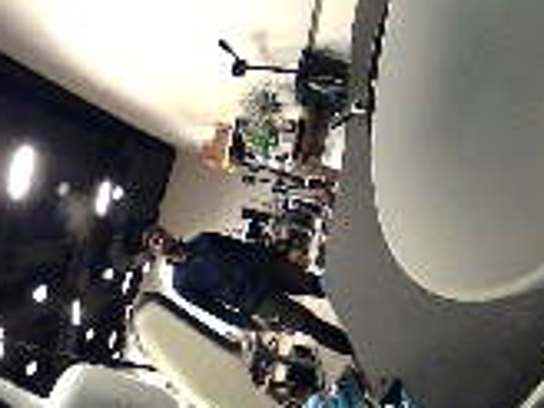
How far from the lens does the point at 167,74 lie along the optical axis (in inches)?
63.29

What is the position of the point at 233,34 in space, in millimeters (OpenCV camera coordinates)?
(-144, -796, 1044)

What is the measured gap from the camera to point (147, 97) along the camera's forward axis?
229.9 centimetres

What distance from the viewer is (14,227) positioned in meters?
2.45

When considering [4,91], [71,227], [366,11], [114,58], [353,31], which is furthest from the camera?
[71,227]

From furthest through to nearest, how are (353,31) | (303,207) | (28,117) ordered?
(303,207) → (28,117) → (353,31)

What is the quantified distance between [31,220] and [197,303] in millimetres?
2982

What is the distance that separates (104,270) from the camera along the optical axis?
495.7cm

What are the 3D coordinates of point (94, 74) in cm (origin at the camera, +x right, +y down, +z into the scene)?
(-157.5, -111.3, 172.4)

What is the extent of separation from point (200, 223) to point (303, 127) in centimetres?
544.1

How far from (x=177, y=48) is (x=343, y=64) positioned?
92.7 centimetres

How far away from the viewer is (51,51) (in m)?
1.26

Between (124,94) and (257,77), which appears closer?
(257,77)

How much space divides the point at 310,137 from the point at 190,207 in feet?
18.22

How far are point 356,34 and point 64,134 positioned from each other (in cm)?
399.8

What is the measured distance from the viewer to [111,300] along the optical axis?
5.56m

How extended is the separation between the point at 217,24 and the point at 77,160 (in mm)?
3733

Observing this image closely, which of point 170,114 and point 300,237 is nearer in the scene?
point 170,114

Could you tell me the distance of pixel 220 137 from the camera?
278.6 cm

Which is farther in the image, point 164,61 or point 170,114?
point 170,114

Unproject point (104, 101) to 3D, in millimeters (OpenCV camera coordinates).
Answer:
(-2167, -1271, 2678)

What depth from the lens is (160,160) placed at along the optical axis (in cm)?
614.4

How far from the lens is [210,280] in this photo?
183.9 centimetres
